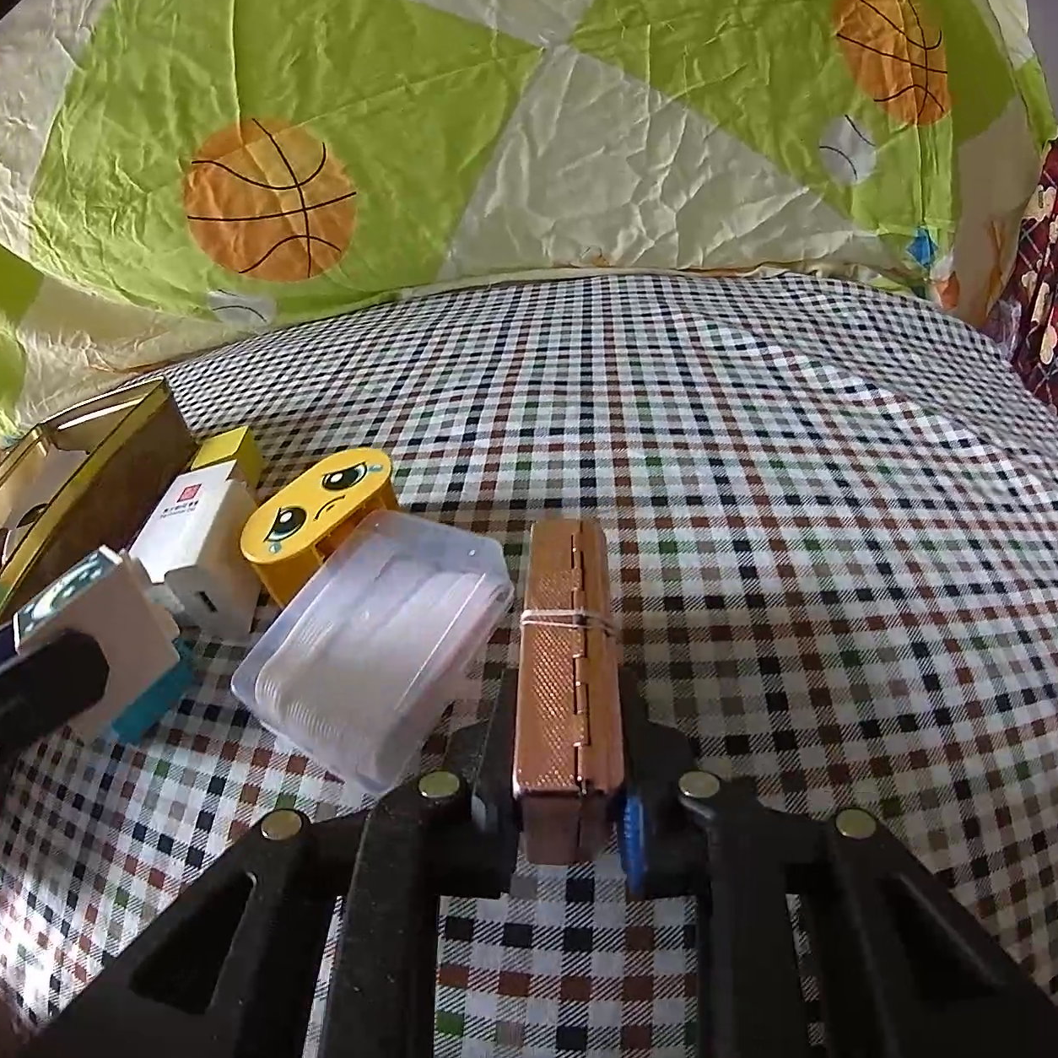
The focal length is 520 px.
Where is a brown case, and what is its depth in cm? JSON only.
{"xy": [567, 733], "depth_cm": 8.5}
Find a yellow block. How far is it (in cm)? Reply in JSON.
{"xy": [310, 515], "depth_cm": 15.4}
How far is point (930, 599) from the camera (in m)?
0.15
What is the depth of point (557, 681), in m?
0.09
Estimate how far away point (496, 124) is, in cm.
28.2
